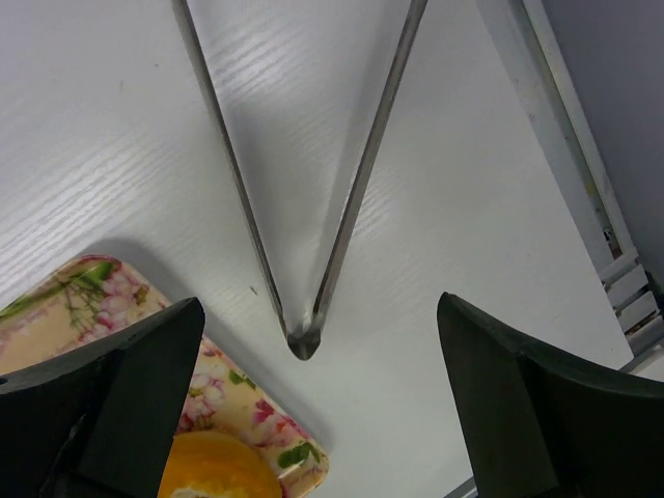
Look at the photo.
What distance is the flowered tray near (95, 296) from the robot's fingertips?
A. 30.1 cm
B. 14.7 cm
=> B
